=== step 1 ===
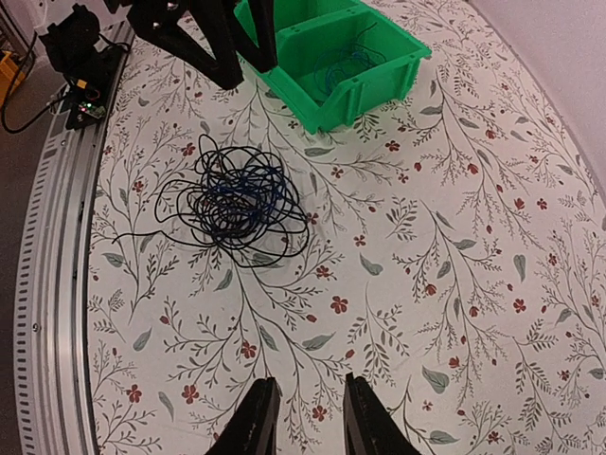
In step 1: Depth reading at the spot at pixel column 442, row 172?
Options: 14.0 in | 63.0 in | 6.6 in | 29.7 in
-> 14.0 in
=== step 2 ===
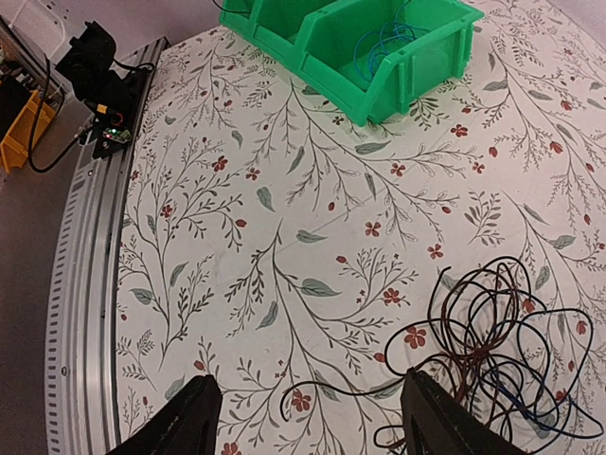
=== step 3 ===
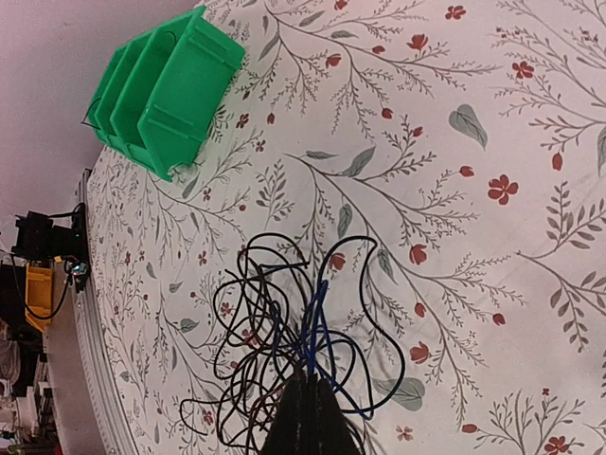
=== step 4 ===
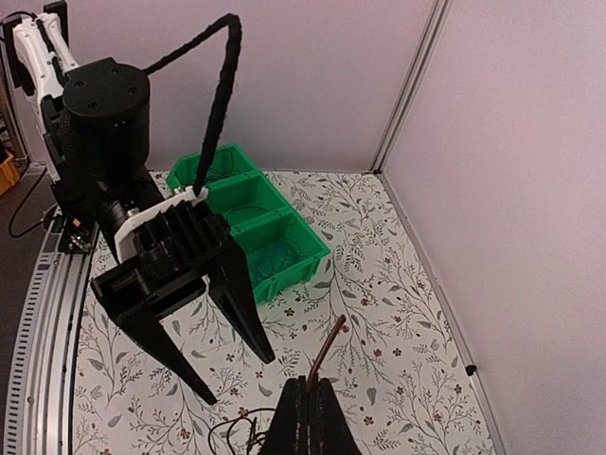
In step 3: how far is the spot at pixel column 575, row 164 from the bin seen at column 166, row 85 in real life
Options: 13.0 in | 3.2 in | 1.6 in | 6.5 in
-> 13.0 in
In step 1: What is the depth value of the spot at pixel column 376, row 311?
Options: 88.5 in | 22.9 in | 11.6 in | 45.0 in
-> 11.6 in
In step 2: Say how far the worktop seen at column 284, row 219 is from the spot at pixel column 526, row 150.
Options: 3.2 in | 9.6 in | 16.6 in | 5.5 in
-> 9.6 in
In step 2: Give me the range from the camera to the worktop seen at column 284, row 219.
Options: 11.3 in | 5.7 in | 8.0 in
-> 11.3 in
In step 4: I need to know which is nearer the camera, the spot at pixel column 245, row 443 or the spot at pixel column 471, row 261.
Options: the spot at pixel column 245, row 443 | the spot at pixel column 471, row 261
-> the spot at pixel column 245, row 443
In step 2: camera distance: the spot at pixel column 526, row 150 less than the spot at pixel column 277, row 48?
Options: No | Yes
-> Yes
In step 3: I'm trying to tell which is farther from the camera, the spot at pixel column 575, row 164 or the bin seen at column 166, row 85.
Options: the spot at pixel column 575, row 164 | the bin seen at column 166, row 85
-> the bin seen at column 166, row 85
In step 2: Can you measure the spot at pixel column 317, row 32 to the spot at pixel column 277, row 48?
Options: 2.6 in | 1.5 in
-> 2.6 in
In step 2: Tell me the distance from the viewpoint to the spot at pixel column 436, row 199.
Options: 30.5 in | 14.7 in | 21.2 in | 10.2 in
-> 10.2 in
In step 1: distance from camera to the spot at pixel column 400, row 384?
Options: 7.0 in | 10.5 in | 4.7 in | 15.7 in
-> 10.5 in
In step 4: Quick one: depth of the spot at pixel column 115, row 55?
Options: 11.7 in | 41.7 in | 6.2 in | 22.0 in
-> 22.0 in
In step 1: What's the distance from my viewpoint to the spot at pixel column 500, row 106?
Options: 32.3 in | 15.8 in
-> 15.8 in
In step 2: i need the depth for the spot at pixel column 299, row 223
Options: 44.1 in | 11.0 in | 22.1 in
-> 11.0 in
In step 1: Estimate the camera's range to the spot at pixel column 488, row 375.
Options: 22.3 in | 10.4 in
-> 10.4 in
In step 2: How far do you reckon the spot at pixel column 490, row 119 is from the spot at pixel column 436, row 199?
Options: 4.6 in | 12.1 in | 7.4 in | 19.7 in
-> 4.6 in
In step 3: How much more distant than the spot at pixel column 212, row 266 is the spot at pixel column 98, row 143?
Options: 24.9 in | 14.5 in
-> 14.5 in
